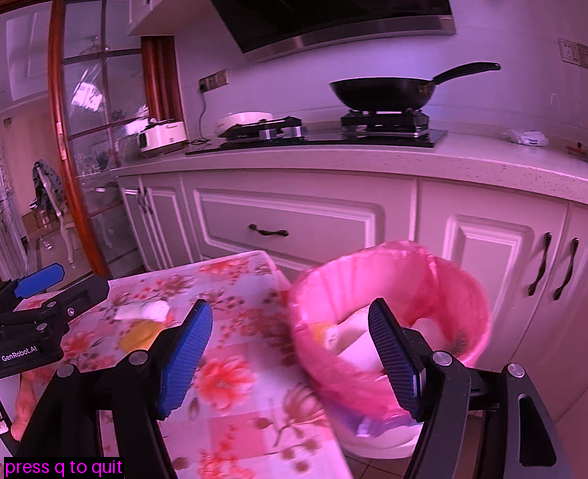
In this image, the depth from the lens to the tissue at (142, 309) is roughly 380mm.
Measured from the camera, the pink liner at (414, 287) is 386mm away.
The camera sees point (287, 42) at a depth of 897mm.
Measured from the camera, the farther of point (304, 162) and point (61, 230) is point (61, 230).
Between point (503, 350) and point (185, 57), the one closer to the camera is point (503, 350).
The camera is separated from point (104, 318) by 403mm.
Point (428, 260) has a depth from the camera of 351mm.
